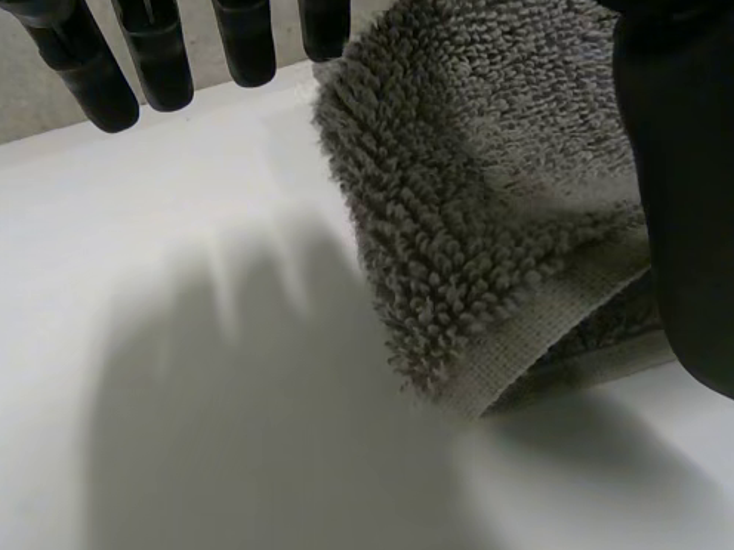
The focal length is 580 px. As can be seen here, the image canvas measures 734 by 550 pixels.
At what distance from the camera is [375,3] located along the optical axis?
0.675 m

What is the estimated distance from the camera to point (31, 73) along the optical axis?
1.932 ft

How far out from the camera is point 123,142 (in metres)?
0.569

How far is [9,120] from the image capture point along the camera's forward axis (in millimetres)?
600

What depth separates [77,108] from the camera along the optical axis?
0.617 metres

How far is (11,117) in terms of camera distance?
59.9 centimetres

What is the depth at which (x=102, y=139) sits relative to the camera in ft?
1.896
